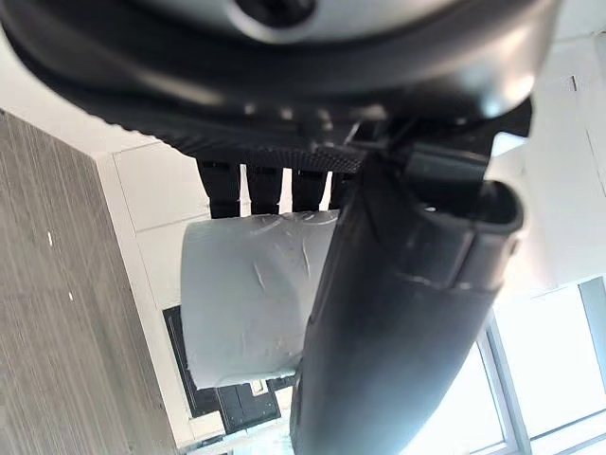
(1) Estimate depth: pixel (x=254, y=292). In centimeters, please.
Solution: Its depth is about 10.3 centimeters.
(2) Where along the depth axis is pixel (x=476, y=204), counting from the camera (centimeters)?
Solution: Approximately 6.1 centimeters.
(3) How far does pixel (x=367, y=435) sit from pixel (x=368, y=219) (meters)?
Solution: roughly 0.055 meters
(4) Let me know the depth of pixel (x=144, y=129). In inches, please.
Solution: Pixel (x=144, y=129) sits about 2.4 inches away.
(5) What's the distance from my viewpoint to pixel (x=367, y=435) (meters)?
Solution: Pixel (x=367, y=435) sits about 0.072 meters away.
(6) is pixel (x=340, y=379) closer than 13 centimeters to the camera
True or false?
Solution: true
